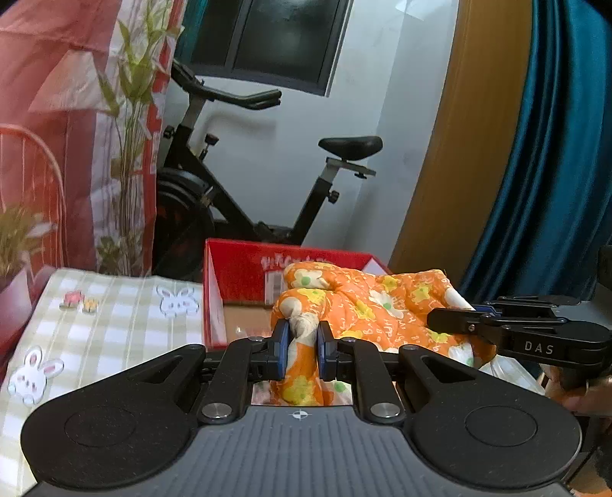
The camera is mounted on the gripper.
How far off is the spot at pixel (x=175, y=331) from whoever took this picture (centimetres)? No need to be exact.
41 centimetres
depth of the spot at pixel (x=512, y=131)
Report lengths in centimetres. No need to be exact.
70 centimetres
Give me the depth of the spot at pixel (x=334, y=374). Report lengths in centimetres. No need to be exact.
10 centimetres
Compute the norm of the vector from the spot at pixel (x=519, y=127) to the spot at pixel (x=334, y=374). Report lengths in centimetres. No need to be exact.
105 centimetres
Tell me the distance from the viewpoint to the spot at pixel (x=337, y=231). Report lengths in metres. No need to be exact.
1.50 metres
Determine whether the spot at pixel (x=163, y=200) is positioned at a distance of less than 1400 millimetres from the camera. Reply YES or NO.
YES
